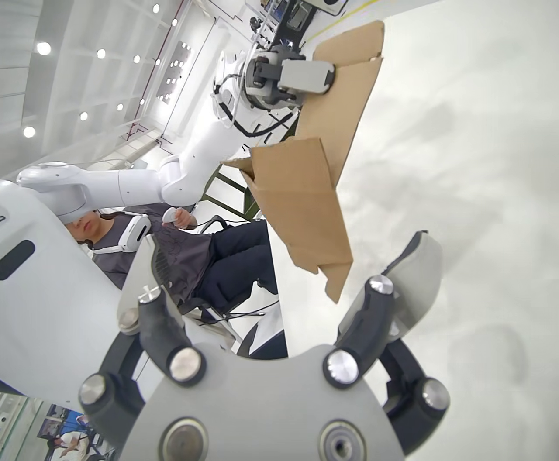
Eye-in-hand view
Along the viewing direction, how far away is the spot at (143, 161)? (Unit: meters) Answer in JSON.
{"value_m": 5.273}
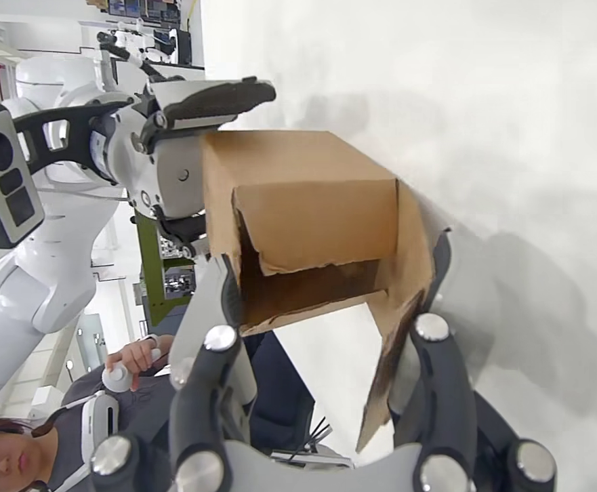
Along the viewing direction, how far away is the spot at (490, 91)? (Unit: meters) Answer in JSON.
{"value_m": 0.101}
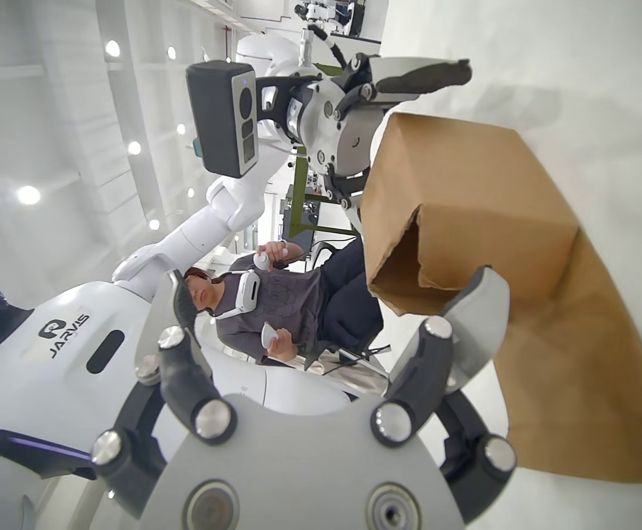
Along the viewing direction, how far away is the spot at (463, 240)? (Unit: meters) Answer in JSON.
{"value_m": 0.100}
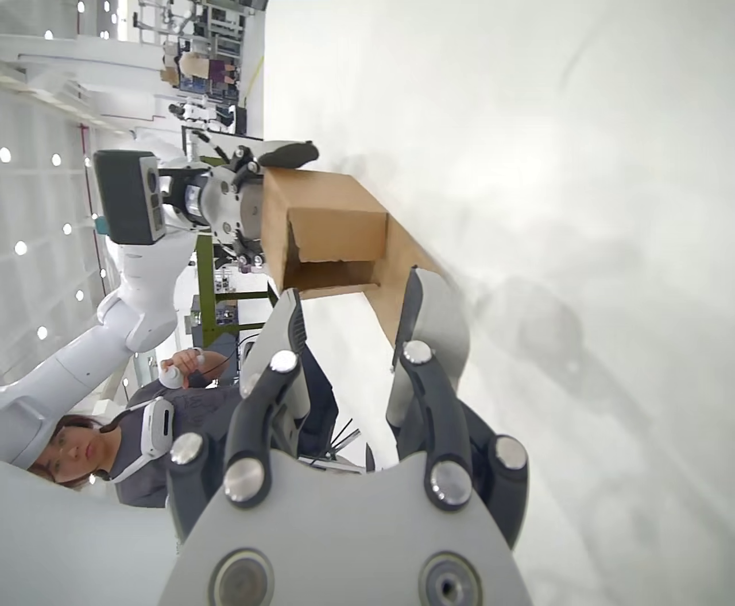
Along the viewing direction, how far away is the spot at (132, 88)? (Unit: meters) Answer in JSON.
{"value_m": 4.055}
